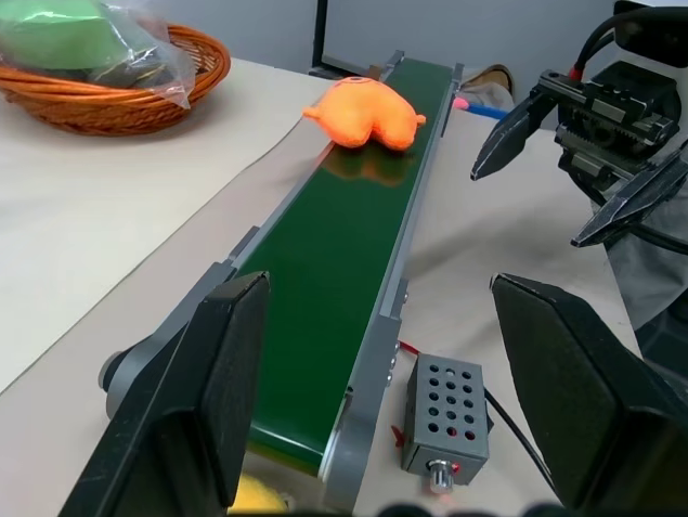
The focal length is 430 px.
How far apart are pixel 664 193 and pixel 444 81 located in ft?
1.419

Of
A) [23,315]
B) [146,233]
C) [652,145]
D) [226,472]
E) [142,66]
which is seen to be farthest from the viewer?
[142,66]

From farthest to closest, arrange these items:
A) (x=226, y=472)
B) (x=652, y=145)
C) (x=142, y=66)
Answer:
(x=142, y=66), (x=652, y=145), (x=226, y=472)

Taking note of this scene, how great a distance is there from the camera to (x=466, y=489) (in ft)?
0.747

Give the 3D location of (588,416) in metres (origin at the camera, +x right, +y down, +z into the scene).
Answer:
(0.038, 0.025, 0.066)

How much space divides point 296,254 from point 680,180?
20.4cm

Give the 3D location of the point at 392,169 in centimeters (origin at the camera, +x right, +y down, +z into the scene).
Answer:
(4.0, -7.4, 35.9)

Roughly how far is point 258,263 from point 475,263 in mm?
209

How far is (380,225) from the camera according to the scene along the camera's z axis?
0.288 m

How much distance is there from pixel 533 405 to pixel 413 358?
20.8 centimetres

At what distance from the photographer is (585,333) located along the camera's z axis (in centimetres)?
7.1

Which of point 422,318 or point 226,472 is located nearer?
point 226,472

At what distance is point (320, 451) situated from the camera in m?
0.166

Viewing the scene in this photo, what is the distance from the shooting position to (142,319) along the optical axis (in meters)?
0.281

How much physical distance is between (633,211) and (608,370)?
0.550ft

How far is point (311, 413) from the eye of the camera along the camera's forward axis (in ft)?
0.582

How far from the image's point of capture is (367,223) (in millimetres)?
287

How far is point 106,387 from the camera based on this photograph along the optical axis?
190 millimetres

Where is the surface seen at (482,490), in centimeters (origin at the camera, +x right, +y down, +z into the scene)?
(7.5, 12.5, 22.8)

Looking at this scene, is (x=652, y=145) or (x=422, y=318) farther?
(x=422, y=318)

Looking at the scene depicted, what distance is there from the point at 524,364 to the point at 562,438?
0.69 inches

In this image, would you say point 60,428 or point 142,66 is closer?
point 60,428

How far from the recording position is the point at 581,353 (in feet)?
0.223
